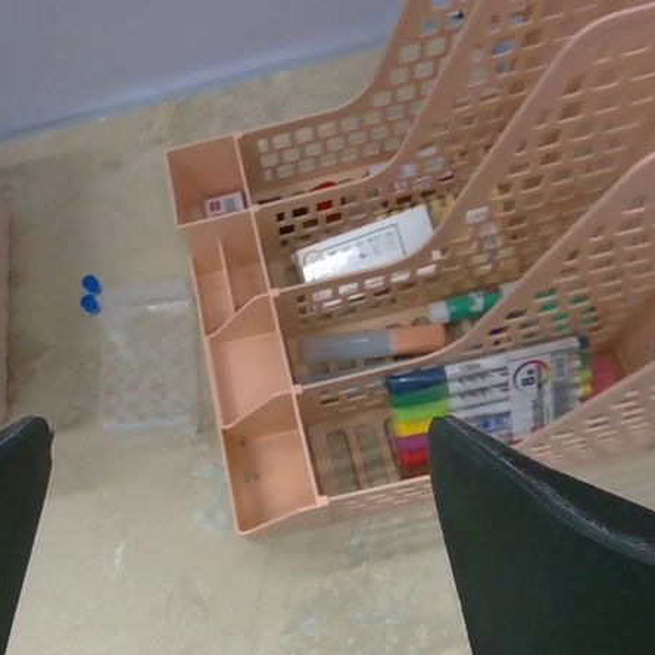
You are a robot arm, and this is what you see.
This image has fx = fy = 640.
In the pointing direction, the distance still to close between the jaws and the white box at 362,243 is 32.2 centimeters.
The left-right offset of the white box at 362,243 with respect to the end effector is 9.8 centimeters right.
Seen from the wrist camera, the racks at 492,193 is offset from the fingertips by 16.7 centimeters right.
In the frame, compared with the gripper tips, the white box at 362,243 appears higher.
